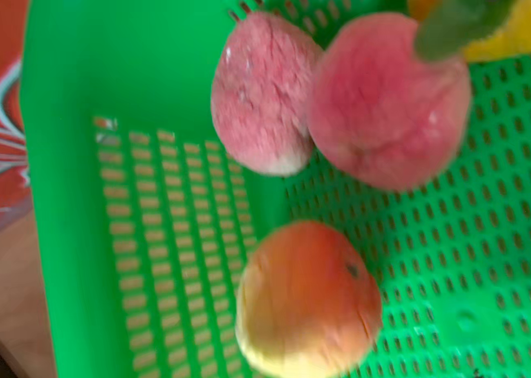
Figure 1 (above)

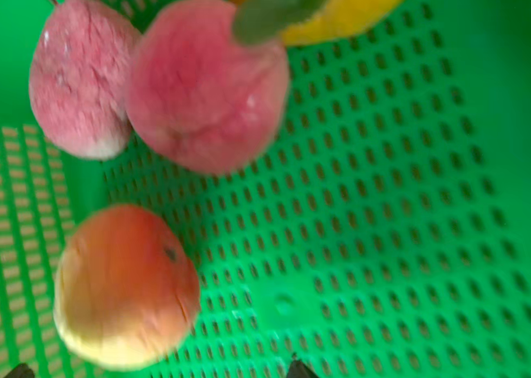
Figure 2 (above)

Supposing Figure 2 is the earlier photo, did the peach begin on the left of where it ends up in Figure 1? Yes
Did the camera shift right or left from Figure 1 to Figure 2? Right
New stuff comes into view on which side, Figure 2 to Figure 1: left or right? Left
